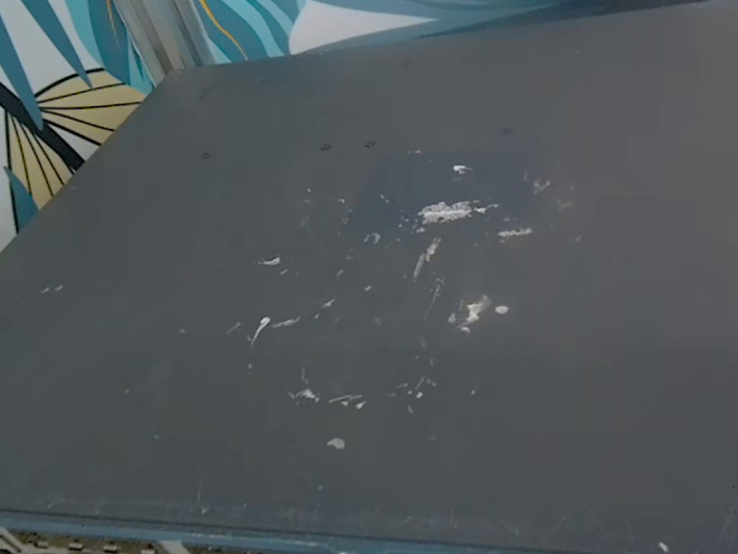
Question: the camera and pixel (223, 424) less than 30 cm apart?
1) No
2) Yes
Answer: 2)

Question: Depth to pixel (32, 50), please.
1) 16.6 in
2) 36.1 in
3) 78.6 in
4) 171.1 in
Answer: 1)

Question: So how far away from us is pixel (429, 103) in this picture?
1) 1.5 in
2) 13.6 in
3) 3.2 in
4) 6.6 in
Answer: 2)

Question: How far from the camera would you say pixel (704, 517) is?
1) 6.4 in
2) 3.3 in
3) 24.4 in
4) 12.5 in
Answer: 1)

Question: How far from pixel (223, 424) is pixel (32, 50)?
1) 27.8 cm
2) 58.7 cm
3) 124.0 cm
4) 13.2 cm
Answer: 1)

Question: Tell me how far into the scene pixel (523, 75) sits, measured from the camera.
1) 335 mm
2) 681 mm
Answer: 1)

